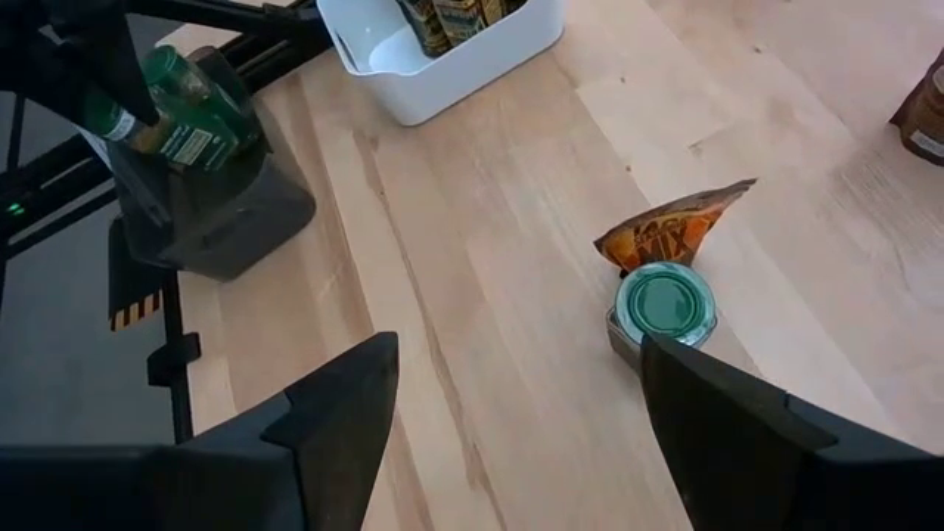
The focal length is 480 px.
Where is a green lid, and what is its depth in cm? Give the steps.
Position in the image: (664, 295)
Endpoints: (617, 301), (714, 306)
Span in the image = √((714 - 617)² + (306 - 301)²) = 97 px
True span ≈ 4.3 cm
Distance from the camera = focal length · true span / span in the image = 480 · 4.3 / 97 = 21.3 cm
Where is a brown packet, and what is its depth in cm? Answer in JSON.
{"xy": [660, 235], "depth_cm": 28.5}
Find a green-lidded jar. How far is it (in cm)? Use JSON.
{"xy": [179, 81], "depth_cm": 42.2}
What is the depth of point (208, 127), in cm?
43.6
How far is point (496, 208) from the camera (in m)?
0.391
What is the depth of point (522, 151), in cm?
40.3
